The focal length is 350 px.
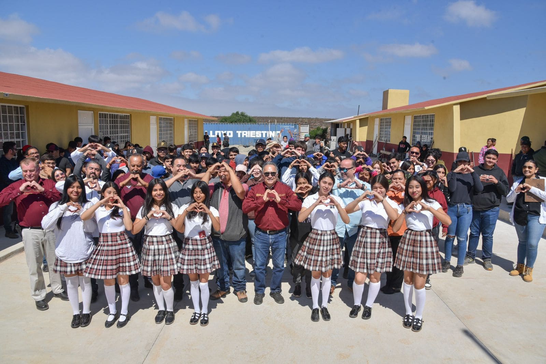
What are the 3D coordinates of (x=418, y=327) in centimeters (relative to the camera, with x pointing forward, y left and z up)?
(344, -145, -144)

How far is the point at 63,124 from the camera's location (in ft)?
29.9

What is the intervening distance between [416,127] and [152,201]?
46.8 feet

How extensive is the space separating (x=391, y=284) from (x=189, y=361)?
2.52 meters

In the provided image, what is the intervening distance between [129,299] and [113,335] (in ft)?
2.38

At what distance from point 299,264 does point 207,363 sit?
4.22ft

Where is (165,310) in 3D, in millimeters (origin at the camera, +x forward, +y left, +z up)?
(3674, 1138, -1355)

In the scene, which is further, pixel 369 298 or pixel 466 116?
pixel 466 116

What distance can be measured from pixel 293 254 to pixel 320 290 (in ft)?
2.16

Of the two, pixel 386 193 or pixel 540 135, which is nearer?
pixel 386 193

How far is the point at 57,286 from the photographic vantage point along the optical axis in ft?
13.3

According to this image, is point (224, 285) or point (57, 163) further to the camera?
point (57, 163)

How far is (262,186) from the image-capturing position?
3.83 m

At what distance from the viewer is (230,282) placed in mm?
4566

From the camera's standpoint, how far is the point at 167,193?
137 inches

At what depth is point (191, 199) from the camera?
3.78 m

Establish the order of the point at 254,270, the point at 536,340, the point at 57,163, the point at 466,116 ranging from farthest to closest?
the point at 466,116 > the point at 57,163 > the point at 254,270 > the point at 536,340

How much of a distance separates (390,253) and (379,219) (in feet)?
1.26

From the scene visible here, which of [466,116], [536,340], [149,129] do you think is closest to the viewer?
[536,340]

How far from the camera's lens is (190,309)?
12.7 feet

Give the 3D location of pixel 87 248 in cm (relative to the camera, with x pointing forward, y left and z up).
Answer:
(348, 186, -66)

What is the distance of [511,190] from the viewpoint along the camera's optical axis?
15.4 feet

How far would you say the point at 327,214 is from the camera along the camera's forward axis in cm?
363
